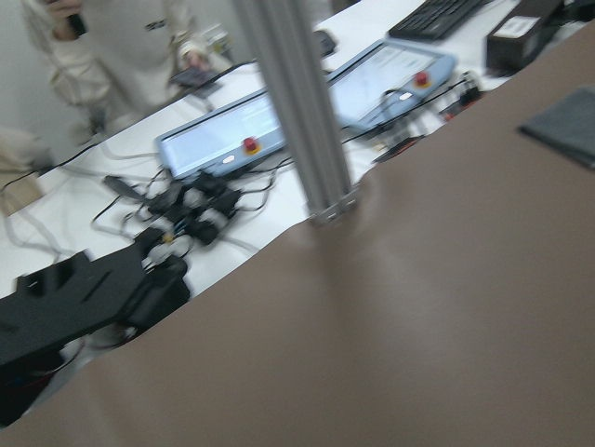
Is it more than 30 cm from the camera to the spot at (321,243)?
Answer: yes
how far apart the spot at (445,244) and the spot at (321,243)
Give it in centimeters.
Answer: Close to 14.4 cm.
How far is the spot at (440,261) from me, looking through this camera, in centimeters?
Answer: It's roughly 47.0 cm from the lens.
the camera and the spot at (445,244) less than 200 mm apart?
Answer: no
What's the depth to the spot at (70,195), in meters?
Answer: I'd estimate 0.933 m.
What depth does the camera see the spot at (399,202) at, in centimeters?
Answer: Somewhere near 54.1 cm.
